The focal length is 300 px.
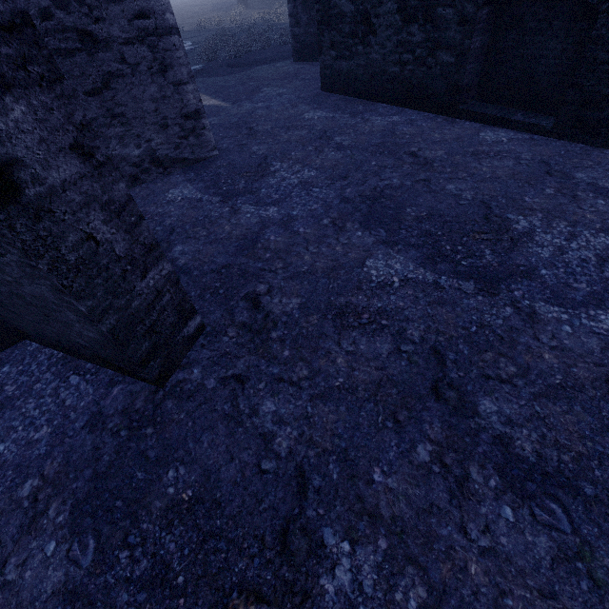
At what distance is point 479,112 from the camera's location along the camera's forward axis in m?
4.73

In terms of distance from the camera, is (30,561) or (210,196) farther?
(210,196)

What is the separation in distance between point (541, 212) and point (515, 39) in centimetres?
299

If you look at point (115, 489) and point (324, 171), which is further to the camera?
point (324, 171)

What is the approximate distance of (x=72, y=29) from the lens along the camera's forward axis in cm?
354

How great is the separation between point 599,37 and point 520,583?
17.1 ft

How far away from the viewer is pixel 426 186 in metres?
3.75

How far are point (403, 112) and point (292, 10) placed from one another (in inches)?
248

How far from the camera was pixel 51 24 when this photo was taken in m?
3.42

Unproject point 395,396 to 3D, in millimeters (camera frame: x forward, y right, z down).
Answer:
(2047, 611, 617)

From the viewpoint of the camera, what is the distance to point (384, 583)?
4.75 feet

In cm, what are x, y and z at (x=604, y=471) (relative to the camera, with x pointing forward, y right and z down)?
(163, 161, 89)

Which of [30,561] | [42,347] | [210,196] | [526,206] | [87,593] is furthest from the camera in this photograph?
[210,196]

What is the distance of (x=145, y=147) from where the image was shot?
15.1 feet

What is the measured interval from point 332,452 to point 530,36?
579 centimetres

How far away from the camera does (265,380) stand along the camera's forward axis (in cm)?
225

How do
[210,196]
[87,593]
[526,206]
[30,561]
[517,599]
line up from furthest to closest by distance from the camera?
[210,196], [526,206], [30,561], [87,593], [517,599]

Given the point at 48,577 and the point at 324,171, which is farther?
the point at 324,171

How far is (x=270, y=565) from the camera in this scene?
1.54 meters

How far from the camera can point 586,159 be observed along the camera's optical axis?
372 cm

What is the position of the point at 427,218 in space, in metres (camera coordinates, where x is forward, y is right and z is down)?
(3.32, 1.34, -0.94)

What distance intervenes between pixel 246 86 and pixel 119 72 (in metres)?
5.31

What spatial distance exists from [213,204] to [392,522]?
3.94 meters
